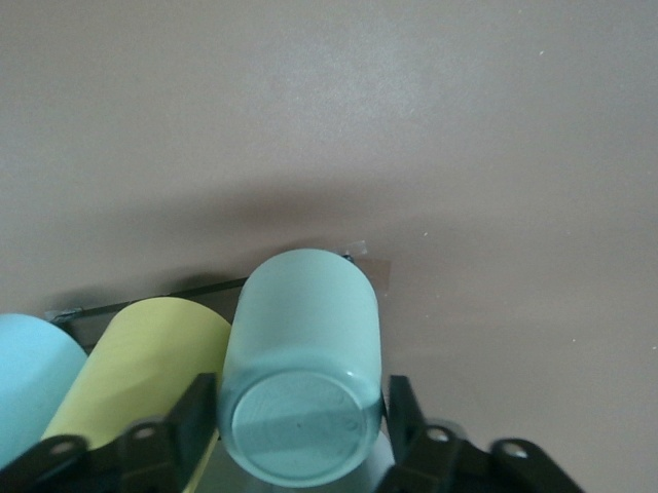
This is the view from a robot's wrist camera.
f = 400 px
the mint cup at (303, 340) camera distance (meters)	0.135
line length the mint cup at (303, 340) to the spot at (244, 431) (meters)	0.037
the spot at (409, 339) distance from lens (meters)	0.303
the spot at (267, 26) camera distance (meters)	0.244
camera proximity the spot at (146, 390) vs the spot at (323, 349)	spot at (323, 349)
